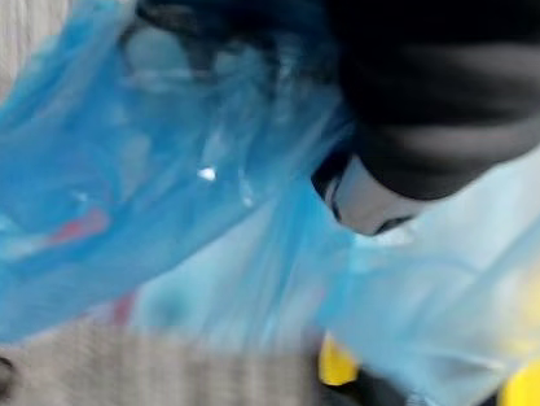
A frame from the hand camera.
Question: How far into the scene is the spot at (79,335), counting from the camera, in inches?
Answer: 23.9 in.

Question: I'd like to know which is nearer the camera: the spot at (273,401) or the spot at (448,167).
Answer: The spot at (448,167).

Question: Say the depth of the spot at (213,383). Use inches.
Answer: 26.6 in.

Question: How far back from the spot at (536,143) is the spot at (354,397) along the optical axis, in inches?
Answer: 25.2 in.

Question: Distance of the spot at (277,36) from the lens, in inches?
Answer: 3.1 in.

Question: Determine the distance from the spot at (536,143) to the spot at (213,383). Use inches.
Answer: 27.8 in.

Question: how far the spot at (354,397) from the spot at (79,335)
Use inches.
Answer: 18.5 in.

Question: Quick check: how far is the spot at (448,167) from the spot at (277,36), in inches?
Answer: 1.7 in.

